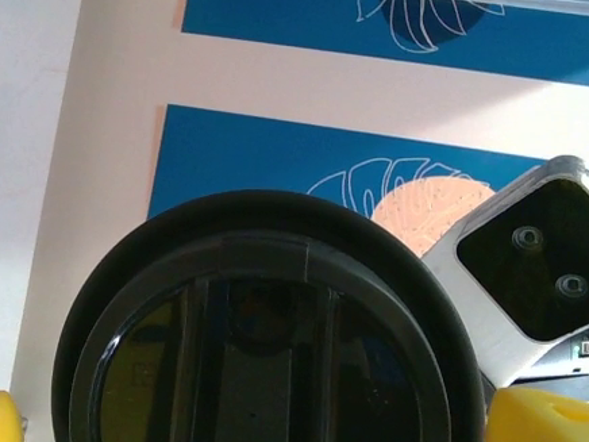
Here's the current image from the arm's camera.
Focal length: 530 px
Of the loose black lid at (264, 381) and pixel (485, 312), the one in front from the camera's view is the loose black lid at (264, 381).
